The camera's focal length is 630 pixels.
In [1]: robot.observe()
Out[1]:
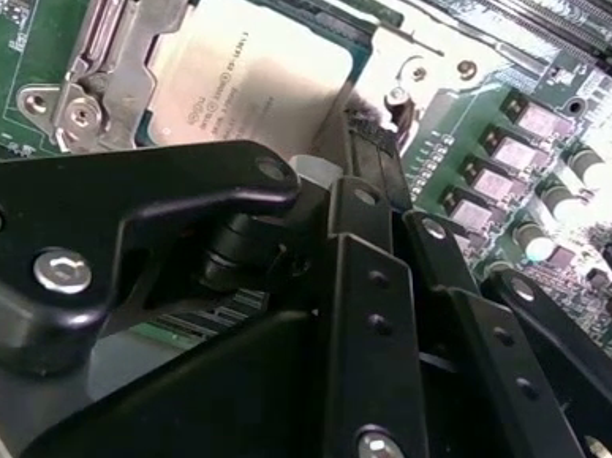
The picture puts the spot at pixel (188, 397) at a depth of 2.8 in.
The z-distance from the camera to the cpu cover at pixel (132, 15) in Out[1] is 5.5 in.
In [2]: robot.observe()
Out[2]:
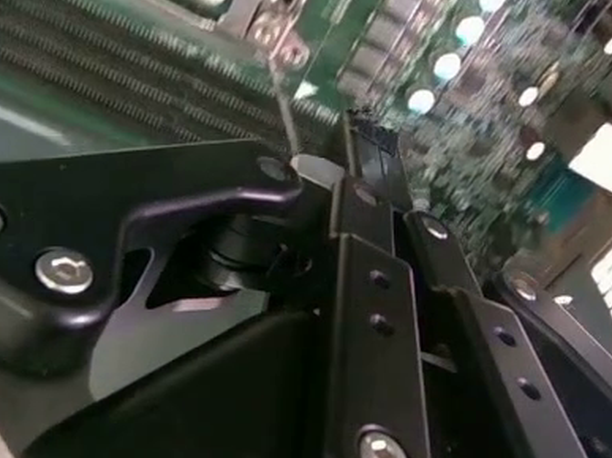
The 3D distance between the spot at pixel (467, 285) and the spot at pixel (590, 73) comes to 5.1 in.
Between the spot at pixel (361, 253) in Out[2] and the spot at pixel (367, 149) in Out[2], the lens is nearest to the spot at pixel (361, 253) in Out[2].
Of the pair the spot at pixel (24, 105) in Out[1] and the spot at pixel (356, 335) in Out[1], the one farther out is the spot at pixel (24, 105) in Out[1].
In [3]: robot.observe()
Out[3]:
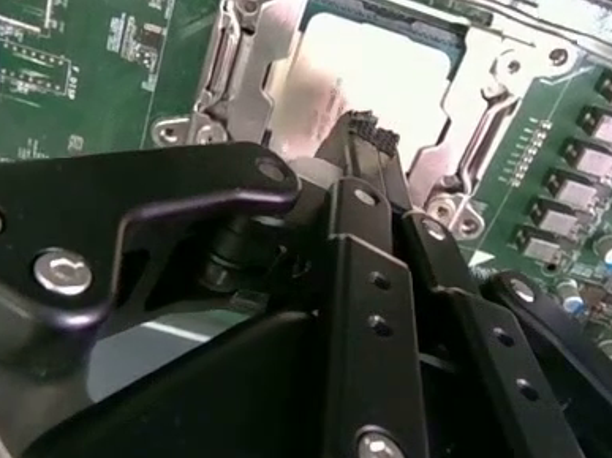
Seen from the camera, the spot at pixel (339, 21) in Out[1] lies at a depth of 5.7 in.
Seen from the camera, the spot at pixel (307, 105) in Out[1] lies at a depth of 6.0 in.
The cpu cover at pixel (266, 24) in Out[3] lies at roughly 6.1 in from the camera.
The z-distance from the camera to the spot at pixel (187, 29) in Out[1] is 5.6 in.
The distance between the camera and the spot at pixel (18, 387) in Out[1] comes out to 2.8 in.
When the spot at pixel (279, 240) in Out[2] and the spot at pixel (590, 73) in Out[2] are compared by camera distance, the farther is the spot at pixel (590, 73) in Out[2].
